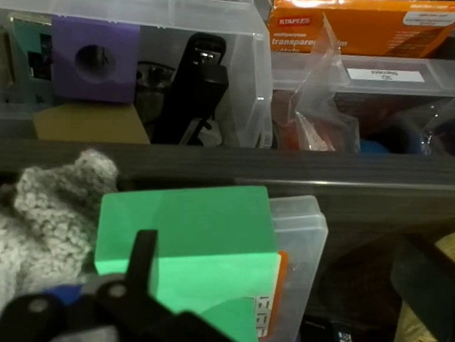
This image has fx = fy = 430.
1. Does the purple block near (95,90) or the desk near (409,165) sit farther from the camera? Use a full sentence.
Measured from the camera, the farther of the purple block near (95,90) and the desk near (409,165) is the purple block.
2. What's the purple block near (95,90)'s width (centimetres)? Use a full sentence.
Side to side, the width of the purple block near (95,90) is about 7.4 cm.
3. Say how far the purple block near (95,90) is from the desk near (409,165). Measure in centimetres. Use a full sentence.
As the crow flies, the purple block near (95,90) to the desk near (409,165) is 28.7 cm.
